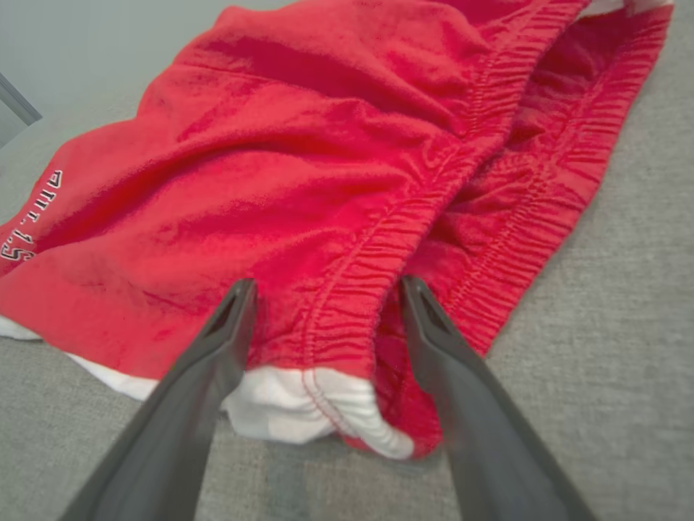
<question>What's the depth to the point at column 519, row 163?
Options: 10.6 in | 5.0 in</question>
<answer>5.0 in</answer>
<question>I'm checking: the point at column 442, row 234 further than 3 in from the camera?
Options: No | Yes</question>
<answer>Yes</answer>
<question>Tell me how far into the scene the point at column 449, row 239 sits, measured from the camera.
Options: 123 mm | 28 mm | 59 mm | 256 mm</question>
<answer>123 mm</answer>
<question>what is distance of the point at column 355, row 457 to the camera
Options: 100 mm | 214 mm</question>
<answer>100 mm</answer>
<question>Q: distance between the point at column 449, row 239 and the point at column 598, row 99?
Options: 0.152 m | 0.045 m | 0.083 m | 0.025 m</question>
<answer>0.083 m</answer>
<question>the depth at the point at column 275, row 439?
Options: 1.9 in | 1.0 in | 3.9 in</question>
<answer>3.9 in</answer>
